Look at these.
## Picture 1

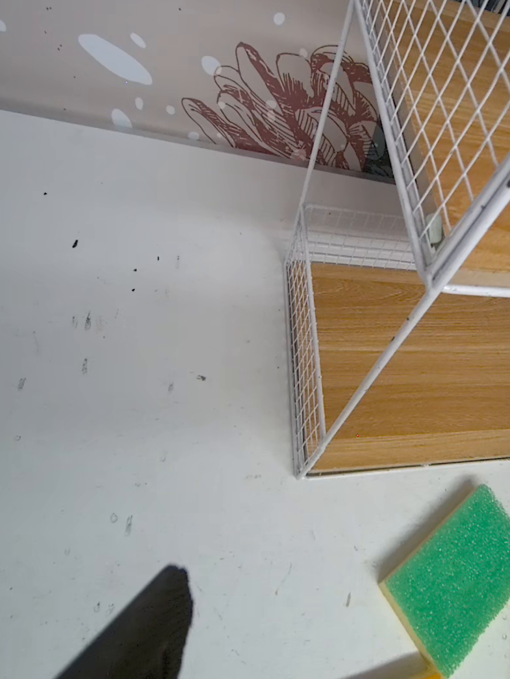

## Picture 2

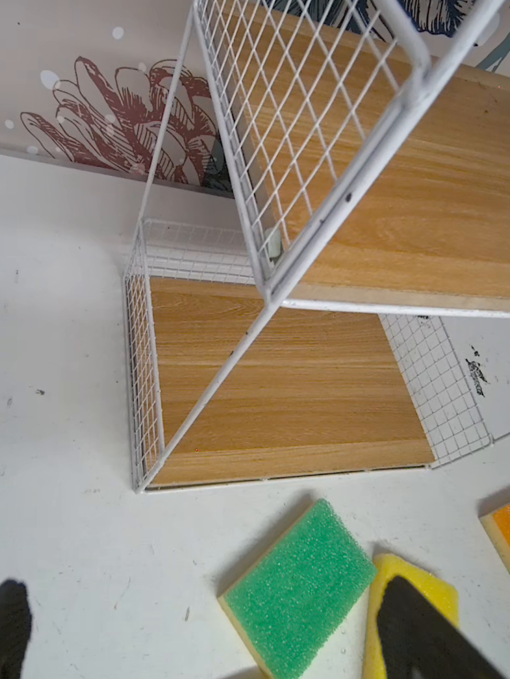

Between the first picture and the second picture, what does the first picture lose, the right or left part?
right
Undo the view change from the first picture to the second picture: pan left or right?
left
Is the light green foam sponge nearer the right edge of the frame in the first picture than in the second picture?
yes
